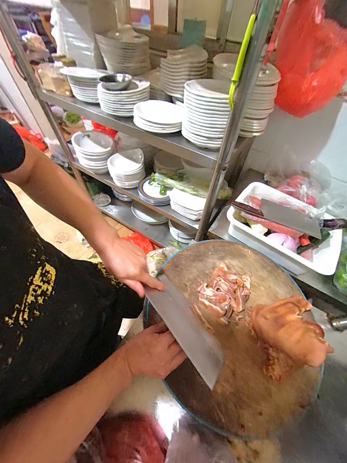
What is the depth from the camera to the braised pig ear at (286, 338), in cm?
38.5
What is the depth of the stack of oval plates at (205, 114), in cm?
61.4
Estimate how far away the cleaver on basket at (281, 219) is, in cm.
65.5
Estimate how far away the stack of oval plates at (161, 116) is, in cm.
70.3
